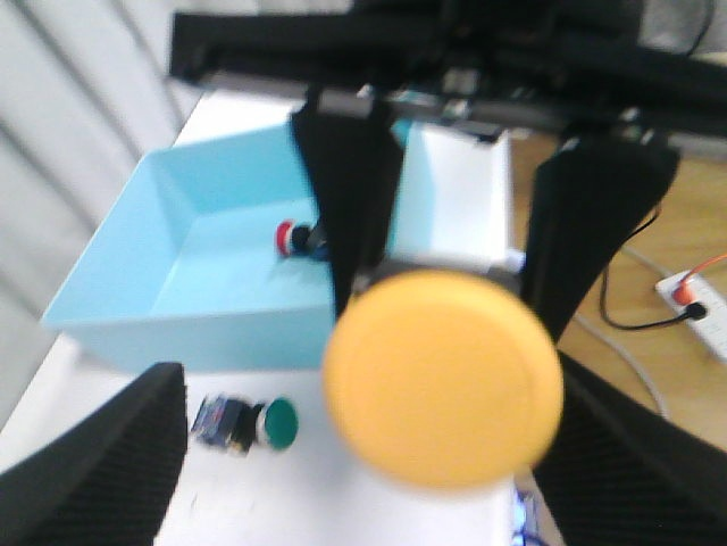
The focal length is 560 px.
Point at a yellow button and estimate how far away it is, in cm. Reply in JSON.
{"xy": [443, 378], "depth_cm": 8.2}
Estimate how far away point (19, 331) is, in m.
0.565
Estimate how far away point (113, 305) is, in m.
0.532
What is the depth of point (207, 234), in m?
0.641
